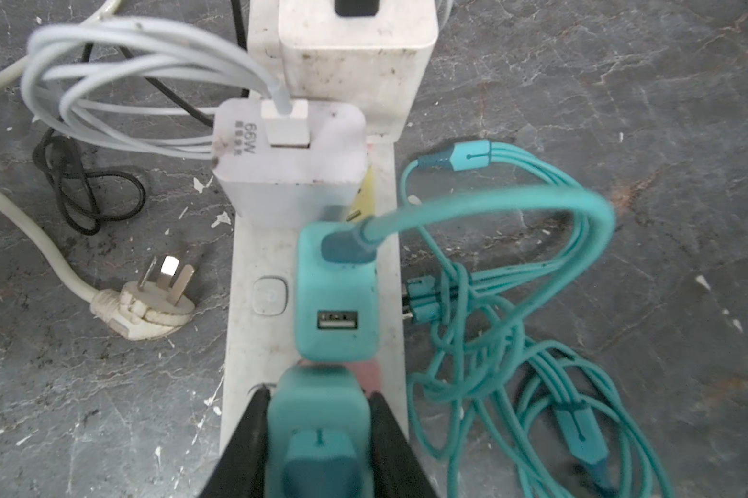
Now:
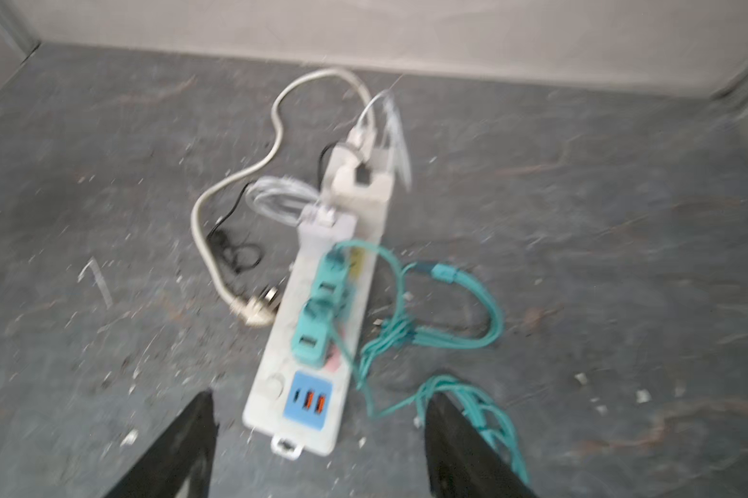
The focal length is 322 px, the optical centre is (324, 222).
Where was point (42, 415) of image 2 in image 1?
out of view
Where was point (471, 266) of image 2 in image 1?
[514, 129]
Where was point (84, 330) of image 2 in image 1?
out of view
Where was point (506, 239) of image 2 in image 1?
[564, 74]
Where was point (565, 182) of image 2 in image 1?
out of view
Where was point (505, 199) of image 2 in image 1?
[553, 4]
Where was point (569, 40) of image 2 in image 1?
out of view
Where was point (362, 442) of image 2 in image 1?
hidden
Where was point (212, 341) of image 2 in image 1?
[64, 354]
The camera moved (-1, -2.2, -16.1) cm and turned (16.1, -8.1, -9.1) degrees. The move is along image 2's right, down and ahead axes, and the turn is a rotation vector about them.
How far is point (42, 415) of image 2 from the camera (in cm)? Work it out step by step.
Same point in image 1: out of view, so can't triangulate
Depth: about 29.8 cm
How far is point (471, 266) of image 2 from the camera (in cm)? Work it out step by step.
Same point in image 1: (514, 129)
Lens distortion: small
With the camera's turn undone = (514, 129) rotated by (-16.1, 8.1, 9.1) degrees = (581, 254)
Parallax in x = 581 - 471 = 110 px
Pixels from centre = 581 - 324 = 257 px
Depth = (focal length * move right - pixels from centre * move ahead) / parallax = (322 * (-1) - 257 * (-16.1)) / 110 = (-322 - (-4137.7)) / 110 = 3815.7 / 110 = 34.7 cm
